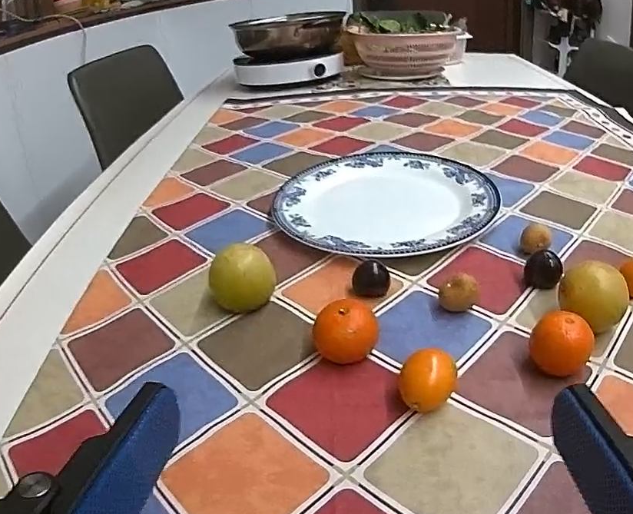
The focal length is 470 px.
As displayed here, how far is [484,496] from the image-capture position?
0.197 metres

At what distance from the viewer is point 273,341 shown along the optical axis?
0.311 meters

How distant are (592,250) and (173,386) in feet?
1.136

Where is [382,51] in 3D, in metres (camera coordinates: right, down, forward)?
(0.126, -0.418, 0.889)

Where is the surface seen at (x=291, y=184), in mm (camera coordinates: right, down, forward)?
(-27, -75, 489)

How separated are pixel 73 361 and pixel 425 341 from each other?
0.250 m

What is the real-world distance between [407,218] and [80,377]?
30.7 cm

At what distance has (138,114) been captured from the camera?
1000 millimetres

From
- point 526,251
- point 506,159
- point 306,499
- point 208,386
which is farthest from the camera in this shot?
point 506,159

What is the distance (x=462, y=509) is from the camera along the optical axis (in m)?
0.193

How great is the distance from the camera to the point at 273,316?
1.092 ft

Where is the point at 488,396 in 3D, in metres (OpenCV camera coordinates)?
(0.097, 0.081, 0.250)

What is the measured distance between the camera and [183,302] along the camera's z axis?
35.7cm

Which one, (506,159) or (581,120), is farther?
(581,120)

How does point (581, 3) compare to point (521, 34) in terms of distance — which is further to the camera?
point (521, 34)

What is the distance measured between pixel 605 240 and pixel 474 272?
0.141 m

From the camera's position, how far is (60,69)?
1.184m

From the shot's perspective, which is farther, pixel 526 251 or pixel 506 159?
pixel 506 159

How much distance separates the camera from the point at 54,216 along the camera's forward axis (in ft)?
3.894

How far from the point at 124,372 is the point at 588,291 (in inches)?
12.04

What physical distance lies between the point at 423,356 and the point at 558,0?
2.336 m

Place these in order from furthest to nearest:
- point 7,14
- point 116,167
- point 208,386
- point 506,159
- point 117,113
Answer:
1. point 7,14
2. point 117,113
3. point 116,167
4. point 506,159
5. point 208,386

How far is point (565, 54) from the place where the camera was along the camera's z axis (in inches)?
76.19
